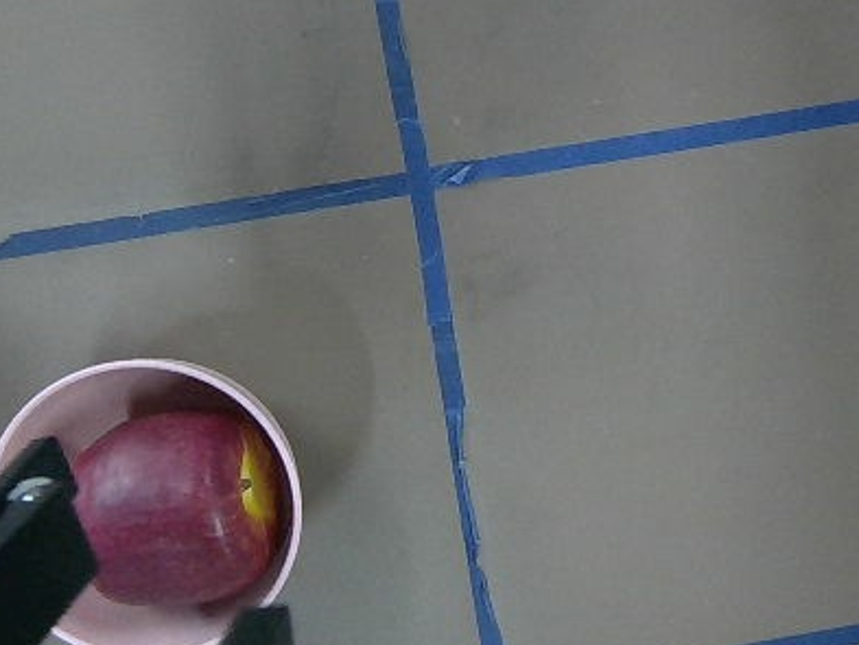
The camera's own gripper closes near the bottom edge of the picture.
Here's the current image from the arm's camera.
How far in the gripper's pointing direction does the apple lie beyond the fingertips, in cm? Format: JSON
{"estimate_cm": 20.8}
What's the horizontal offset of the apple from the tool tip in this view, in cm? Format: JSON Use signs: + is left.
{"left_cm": 14.0}
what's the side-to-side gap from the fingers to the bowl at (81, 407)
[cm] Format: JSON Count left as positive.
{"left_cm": 19.1}
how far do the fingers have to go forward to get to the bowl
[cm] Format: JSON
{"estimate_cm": 24.5}
